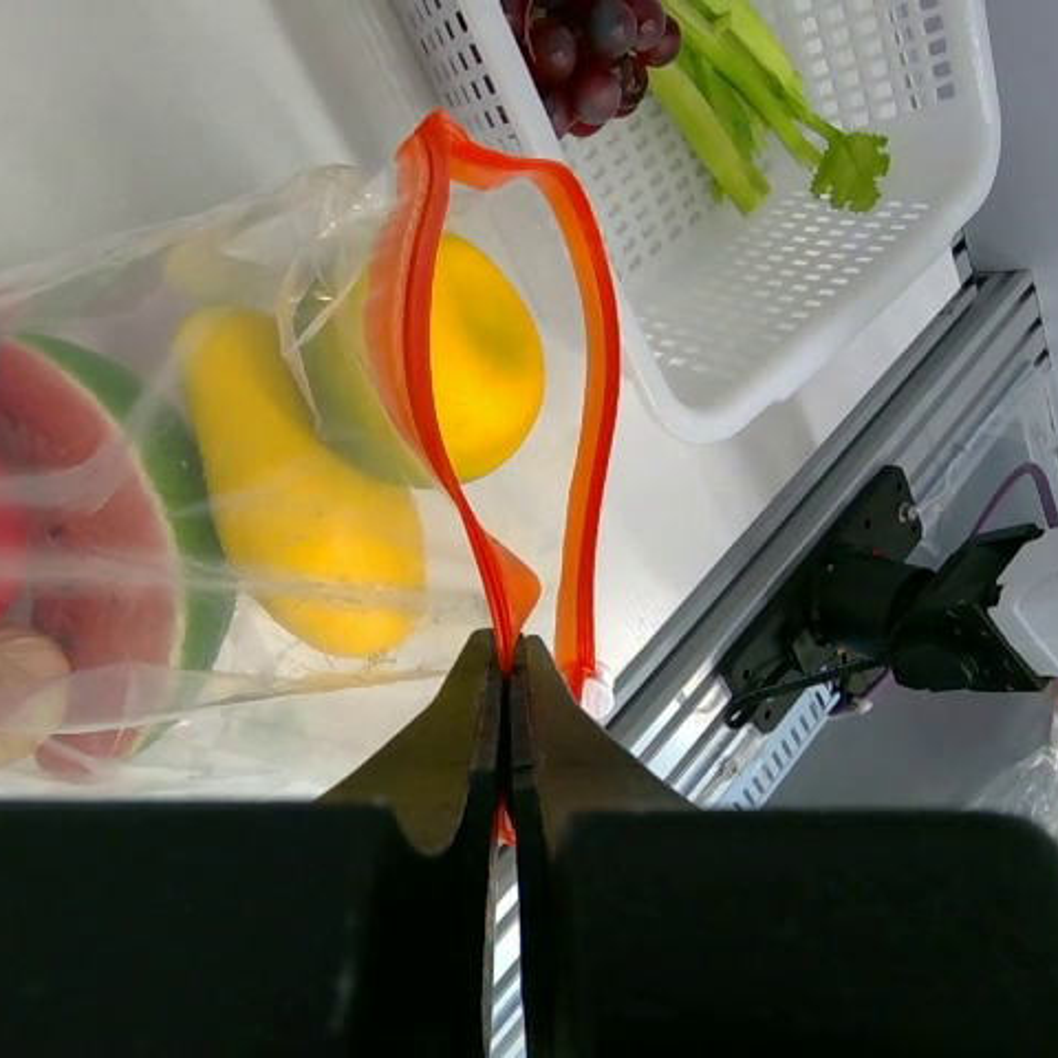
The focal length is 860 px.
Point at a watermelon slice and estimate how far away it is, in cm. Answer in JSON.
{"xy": [126, 611], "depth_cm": 27.6}
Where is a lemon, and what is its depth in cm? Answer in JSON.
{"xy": [488, 353], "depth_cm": 23.6}
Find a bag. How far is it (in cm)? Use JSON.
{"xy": [179, 497], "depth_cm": 27.3}
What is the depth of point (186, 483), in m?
0.272
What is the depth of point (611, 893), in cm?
3.3
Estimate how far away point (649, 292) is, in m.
0.430
